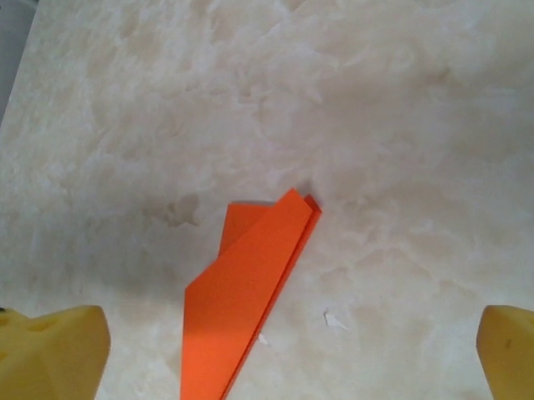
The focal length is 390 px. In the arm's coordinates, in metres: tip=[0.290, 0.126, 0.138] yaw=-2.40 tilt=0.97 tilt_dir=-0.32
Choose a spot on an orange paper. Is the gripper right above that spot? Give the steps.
Orange paper: at (230, 300)
Going straight down, the gripper lands at: (445, 322)
Error right in the picture ~ -0.129 m
Error up in the picture ~ 0.015 m
Picture right, in the arm's axes = (cos(yaw), sin(yaw)) = (cos(-2.40), sin(-2.40)) = (-0.737, -0.675)
Picture up, in the arm's axes = (-sin(yaw), cos(yaw)) = (0.675, -0.737)
Move = error right * picture right + error up * picture up = -0.129 * (-0.737, -0.675) + 0.015 * (0.675, -0.737) = (0.105, 0.076) m
New position = tip + move = (0.290, 0.126) + (0.105, 0.076) = (0.395, 0.202) m
Distance to move = sqrt(0.105**2 + 0.076**2) = 0.130 m
Lined up (within 0.02 m)? 0.130 >= 0.02, so no
